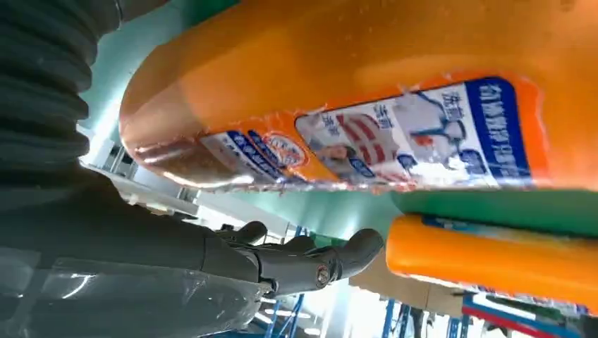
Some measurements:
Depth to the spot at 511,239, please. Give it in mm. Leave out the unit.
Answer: 285
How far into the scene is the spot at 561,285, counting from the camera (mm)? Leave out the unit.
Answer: 249
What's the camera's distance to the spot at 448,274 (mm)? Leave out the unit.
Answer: 308
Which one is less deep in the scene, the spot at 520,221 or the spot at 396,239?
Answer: spot at 520,221
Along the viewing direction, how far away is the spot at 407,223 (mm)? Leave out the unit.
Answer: 348
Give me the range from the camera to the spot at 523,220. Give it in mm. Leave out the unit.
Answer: 278
